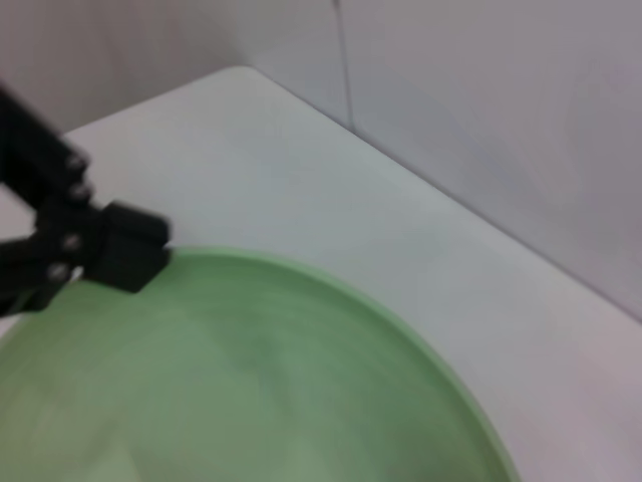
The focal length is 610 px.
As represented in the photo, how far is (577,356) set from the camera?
1.224 ft

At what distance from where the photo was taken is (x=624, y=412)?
34.4 cm

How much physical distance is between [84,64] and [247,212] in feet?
2.99

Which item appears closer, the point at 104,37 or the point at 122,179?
the point at 122,179

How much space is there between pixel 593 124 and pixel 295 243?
229mm

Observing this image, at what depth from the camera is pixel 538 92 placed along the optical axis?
36.9cm

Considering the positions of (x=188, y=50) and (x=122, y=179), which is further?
(x=188, y=50)

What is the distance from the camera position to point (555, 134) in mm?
373

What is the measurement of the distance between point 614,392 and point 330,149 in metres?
0.32

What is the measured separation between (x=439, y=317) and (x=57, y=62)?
42.93 inches

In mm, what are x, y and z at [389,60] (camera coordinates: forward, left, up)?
(480, -49, 143)

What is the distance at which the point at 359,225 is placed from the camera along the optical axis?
19.05 inches

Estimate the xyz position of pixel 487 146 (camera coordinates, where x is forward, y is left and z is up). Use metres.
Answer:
(0.430, -0.112, 0.068)

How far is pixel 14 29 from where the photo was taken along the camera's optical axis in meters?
1.14

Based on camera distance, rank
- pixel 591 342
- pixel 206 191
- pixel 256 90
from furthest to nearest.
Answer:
pixel 256 90, pixel 206 191, pixel 591 342

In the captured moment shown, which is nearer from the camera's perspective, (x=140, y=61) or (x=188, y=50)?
(x=188, y=50)

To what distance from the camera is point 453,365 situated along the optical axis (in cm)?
37.8

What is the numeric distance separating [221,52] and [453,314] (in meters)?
0.50

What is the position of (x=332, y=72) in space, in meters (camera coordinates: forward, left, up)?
(0.562, -0.004, 0.157)

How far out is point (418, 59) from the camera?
17.67 inches

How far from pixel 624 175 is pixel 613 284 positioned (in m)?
0.08

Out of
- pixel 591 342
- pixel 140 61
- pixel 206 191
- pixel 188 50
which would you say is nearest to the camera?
pixel 591 342

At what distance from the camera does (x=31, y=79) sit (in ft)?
3.94
